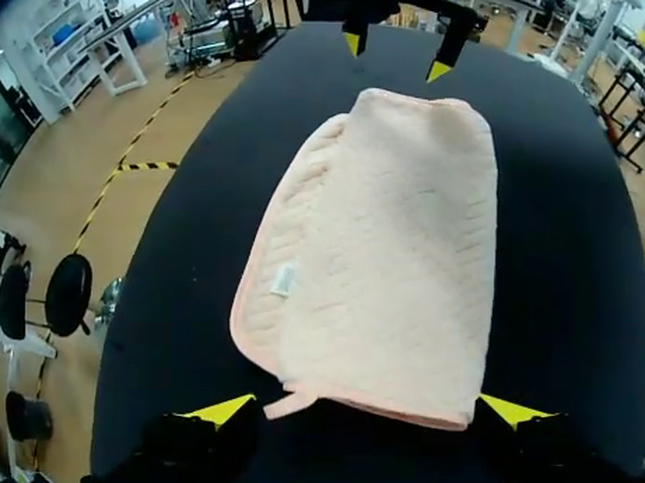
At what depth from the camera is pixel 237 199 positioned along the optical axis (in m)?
0.31

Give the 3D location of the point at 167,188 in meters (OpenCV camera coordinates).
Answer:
(-0.195, -0.072, 0.334)

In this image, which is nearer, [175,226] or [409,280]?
[409,280]

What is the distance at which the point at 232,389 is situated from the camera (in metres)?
0.22

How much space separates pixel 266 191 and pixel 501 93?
41.1 cm

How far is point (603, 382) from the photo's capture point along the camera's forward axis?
0.18m

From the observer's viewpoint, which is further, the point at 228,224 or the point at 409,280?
the point at 228,224

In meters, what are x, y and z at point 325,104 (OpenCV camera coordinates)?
(-0.001, -0.190, 0.379)

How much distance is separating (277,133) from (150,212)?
1.20 meters

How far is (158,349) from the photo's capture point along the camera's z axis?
241 mm

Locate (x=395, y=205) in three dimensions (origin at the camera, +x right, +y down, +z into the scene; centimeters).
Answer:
(6.4, -3.4, 26.0)

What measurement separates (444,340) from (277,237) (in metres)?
0.17

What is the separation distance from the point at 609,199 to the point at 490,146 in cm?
24.4

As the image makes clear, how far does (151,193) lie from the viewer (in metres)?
1.32

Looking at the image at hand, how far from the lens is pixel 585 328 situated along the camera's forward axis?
209mm

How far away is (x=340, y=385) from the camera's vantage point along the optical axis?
17.7cm

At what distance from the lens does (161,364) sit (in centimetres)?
23.4

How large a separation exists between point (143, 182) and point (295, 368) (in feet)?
5.14

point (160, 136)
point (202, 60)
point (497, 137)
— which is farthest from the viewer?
point (202, 60)

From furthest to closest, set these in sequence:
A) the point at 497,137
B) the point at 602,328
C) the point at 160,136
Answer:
the point at 160,136, the point at 497,137, the point at 602,328

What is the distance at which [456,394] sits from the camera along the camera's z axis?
0.16 m

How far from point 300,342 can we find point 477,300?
0.14 m
